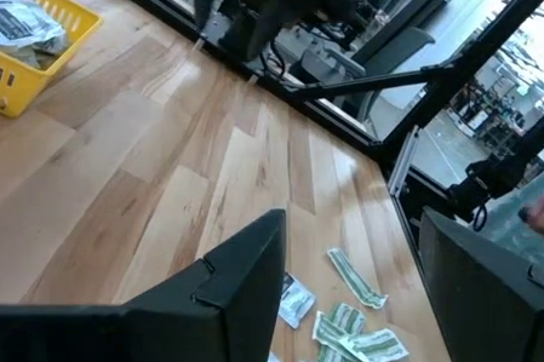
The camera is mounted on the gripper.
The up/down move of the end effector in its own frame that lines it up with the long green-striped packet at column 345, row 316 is 213 millimeters down.
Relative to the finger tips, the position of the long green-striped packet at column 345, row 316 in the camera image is lower.
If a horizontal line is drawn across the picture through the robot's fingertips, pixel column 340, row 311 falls below it.
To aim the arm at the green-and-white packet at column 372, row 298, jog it 48 millimeters to the right and 233 millimeters down.
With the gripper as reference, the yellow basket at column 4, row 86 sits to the left.
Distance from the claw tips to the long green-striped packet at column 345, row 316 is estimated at 303 millimeters.
